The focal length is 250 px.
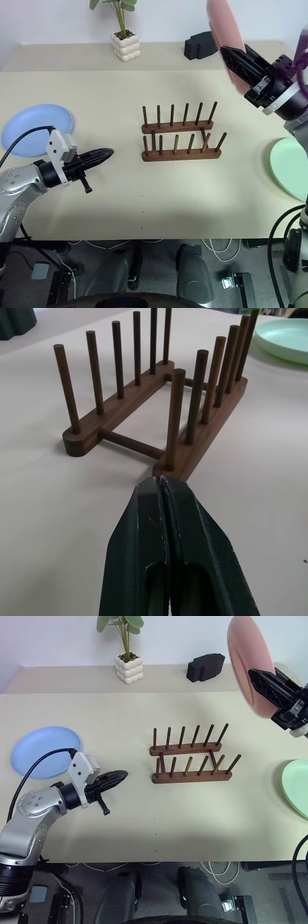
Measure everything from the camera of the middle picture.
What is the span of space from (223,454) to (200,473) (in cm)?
3.5

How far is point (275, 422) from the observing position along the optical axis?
0.28 metres

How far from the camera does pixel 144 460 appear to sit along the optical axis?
232mm

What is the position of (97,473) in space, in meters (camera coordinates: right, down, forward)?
(-0.048, 0.010, 0.217)

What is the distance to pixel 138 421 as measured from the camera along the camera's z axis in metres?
0.28

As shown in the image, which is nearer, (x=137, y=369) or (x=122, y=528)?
(x=122, y=528)

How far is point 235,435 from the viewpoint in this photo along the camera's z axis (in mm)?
263

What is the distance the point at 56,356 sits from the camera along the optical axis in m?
0.18

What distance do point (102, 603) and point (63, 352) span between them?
18.2cm

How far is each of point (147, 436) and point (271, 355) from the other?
0.29m

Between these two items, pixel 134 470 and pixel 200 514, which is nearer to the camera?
pixel 200 514

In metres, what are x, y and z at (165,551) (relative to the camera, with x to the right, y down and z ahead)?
(0.003, 0.021, 0.062)

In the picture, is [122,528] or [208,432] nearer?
[122,528]

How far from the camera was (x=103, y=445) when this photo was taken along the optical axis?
247 millimetres

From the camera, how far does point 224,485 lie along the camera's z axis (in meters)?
0.21

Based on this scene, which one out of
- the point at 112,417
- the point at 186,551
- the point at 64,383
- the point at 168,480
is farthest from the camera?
the point at 112,417

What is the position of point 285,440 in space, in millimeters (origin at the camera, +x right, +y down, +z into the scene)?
(128, -21, 260)

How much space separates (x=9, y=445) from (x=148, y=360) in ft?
0.82

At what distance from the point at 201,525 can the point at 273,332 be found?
0.54m

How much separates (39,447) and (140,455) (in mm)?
98

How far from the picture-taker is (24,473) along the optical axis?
0.21 meters

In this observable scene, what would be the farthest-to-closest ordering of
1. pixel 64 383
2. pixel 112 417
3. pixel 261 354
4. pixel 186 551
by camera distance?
pixel 261 354 → pixel 112 417 → pixel 64 383 → pixel 186 551

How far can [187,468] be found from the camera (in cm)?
20.6
